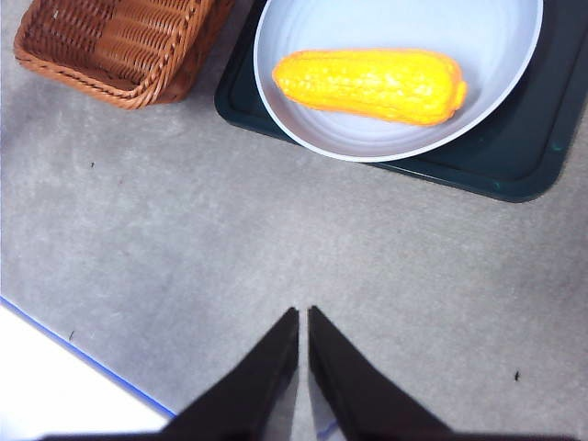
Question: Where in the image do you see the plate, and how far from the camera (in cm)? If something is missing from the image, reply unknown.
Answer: (312,138), 30.4 cm

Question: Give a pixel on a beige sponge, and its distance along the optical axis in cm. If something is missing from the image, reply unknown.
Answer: unknown

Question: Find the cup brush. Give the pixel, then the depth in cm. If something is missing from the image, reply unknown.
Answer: unknown

